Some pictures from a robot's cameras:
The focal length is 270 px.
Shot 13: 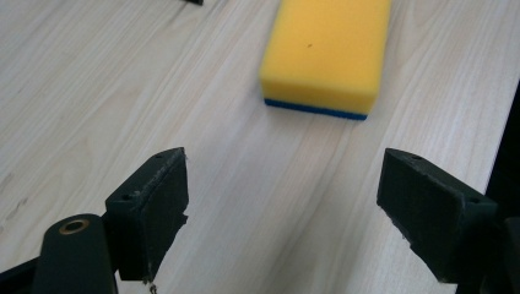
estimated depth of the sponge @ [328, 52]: 0.16 meters
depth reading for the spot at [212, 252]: 0.16 meters
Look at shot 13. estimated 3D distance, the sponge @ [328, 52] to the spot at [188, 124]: 0.11 meters
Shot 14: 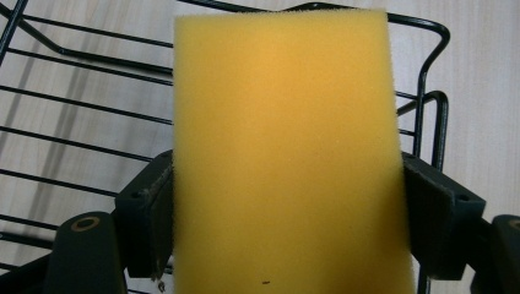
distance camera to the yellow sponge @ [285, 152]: 0.07 meters
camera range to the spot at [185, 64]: 0.07 meters
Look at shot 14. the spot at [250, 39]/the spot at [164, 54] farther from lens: the spot at [164, 54]
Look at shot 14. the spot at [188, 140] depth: 0.07 meters
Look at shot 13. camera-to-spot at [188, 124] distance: 0.19 meters
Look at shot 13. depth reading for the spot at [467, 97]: 0.17 meters
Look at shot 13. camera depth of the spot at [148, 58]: 0.22 meters
